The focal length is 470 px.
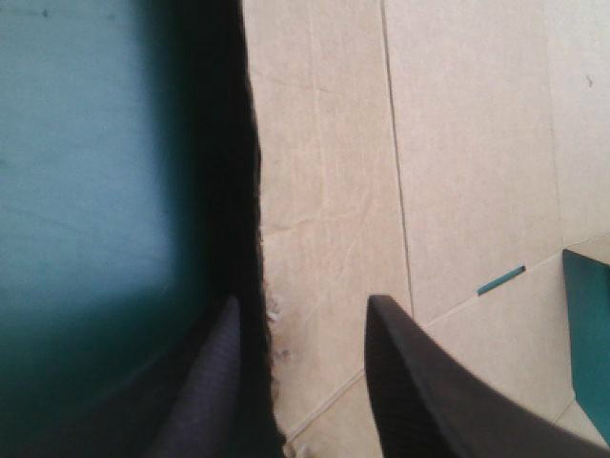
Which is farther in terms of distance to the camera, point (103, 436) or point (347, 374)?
point (347, 374)

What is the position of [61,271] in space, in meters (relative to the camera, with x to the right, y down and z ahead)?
(-0.055, 0.015, 0.109)

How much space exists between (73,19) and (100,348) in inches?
3.12

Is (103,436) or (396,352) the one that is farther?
(396,352)

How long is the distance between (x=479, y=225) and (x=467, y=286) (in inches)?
1.30

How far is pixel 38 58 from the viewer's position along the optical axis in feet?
0.355

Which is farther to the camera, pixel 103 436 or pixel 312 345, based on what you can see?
pixel 312 345

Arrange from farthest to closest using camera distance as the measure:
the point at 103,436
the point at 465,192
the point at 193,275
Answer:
the point at 465,192 > the point at 193,275 > the point at 103,436

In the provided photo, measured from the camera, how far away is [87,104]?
0.115m

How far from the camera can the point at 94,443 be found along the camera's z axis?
0.061m

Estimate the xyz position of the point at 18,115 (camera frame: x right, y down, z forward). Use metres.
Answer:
(-0.062, -0.020, 0.105)

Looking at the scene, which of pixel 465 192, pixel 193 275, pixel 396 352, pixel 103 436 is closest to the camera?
pixel 103 436

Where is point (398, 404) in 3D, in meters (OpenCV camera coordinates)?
(0.018, 0.037, 0.088)

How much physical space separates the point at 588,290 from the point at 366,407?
22.1 centimetres

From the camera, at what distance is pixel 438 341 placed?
0.211 metres

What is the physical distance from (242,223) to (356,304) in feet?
0.187

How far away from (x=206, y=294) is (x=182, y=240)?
0.017 m

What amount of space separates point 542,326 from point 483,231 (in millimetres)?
90

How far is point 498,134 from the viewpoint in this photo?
25.9 centimetres

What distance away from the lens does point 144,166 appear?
12.4 centimetres

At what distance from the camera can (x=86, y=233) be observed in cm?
11.3

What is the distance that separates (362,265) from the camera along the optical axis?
0.173m

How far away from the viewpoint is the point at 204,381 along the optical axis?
0.082 m
